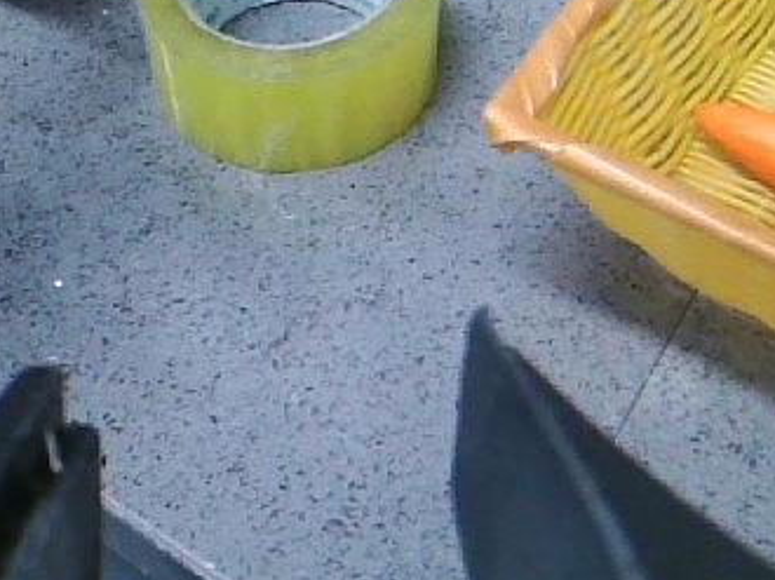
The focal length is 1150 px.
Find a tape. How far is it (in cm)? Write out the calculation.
Location: (278, 106)
Endpoints: (144, 25), (437, 25)
Size in the image = 437 - 144 = 293 px
Physical size ≈ 10.3 cm
Distance from the camera = focal length * physical size / size in the image = 1150 * 10.3 / 293 = 40.4 cm
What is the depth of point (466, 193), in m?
0.40
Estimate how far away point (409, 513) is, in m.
0.33
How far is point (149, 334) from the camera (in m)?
0.38
